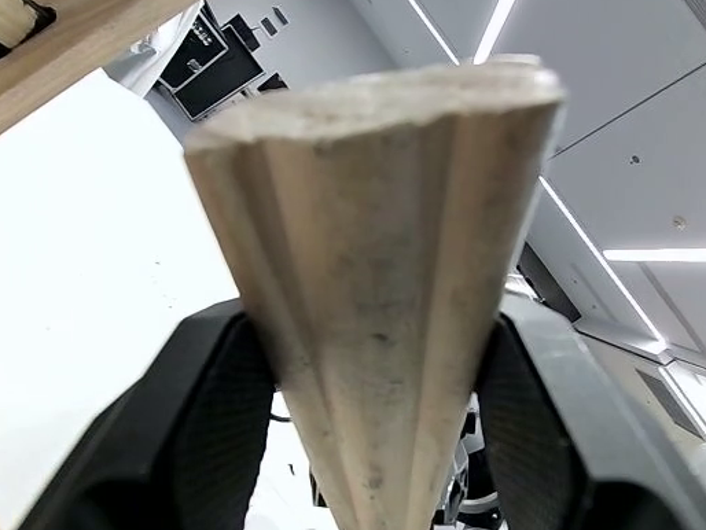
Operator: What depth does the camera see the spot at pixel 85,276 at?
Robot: roughly 13in
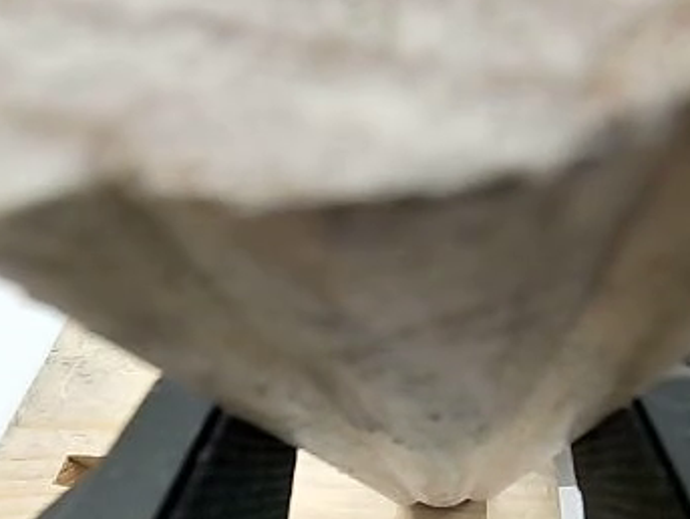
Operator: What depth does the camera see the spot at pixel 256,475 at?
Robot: roughly 3in
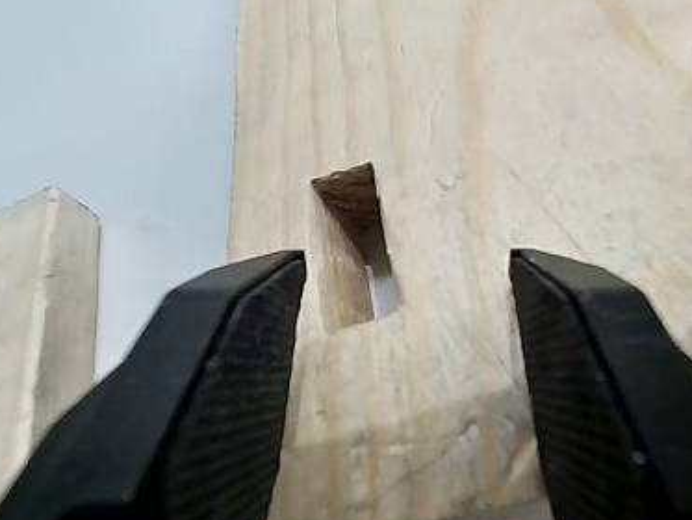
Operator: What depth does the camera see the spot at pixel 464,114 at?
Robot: roughly 5in
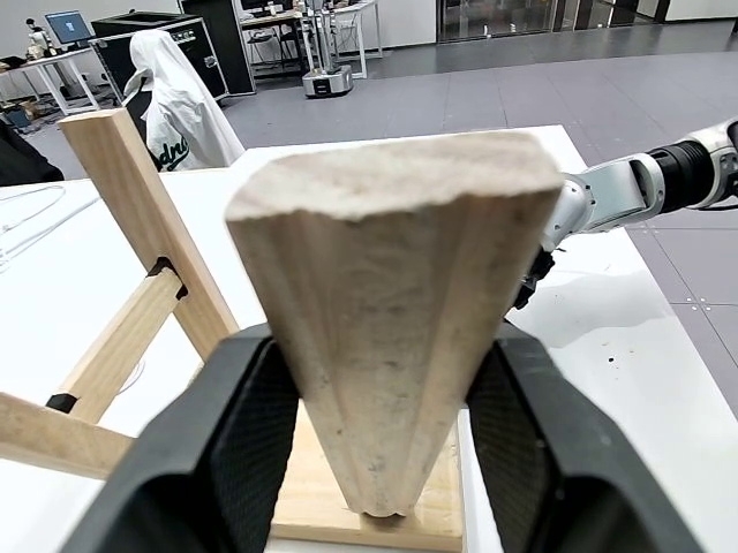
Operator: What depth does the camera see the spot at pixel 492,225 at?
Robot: roughly 2in
